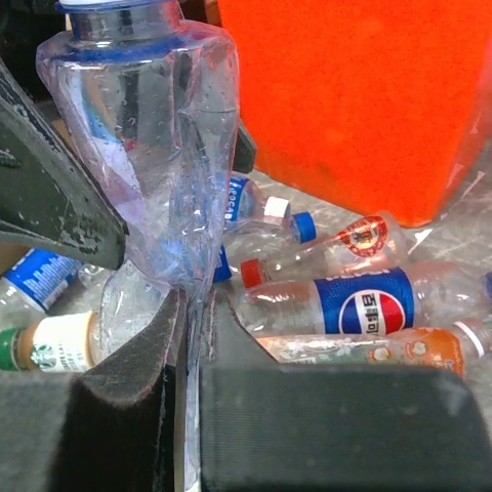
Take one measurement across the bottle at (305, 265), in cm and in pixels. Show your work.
Actual span ≈ 14.6 cm
Opposite edges: (246, 286), (403, 233)
Apparent span = √((403 − 246)² + (286 − 233)²) = 166 px
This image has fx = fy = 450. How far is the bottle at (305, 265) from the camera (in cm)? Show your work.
Distance from the camera = focal length × actual span / apparent span = 450 × 14.6 / 166 = 39.6 cm
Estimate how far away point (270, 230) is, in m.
0.444
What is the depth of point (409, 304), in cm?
35.1
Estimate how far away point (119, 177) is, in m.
0.119
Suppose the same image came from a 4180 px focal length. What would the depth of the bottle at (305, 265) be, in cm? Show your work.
Distance from the camera = focal length × actual span / apparent span = 4180 × 14.6 / 166 = 367.6 cm
